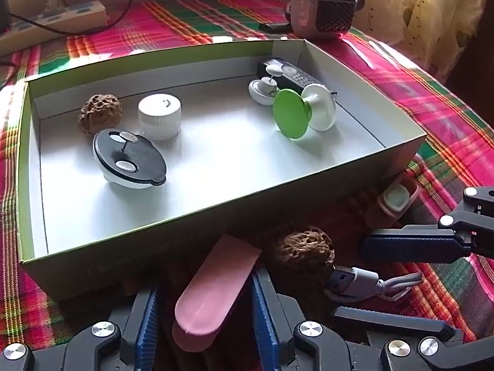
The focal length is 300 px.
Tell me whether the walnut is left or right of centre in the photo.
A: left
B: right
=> A
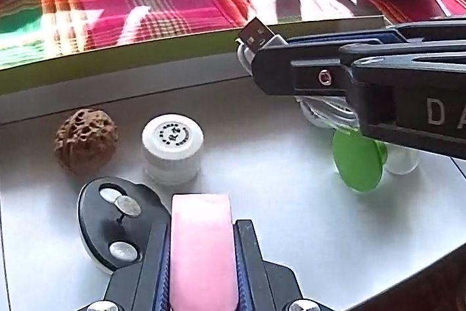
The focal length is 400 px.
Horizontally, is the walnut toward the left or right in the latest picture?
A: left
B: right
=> A
